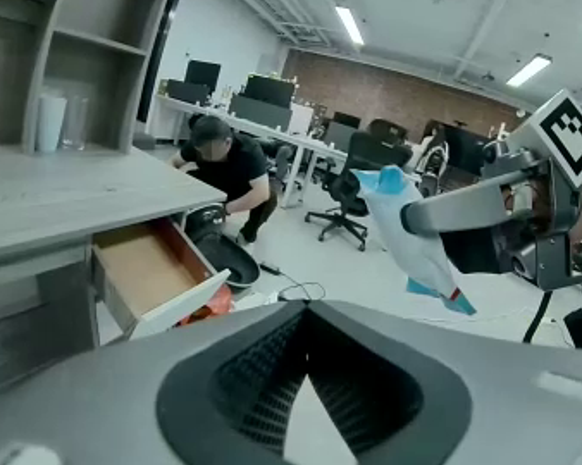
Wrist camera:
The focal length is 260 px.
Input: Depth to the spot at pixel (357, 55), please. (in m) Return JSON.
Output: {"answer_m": 4.1}
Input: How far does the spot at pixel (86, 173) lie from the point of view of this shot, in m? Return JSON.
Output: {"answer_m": 0.5}
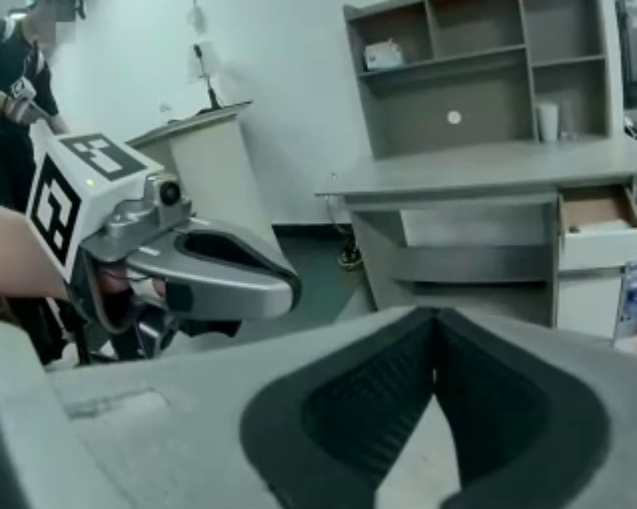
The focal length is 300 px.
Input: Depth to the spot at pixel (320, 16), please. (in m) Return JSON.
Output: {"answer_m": 1.0}
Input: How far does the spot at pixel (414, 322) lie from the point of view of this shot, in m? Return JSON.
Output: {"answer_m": 0.1}
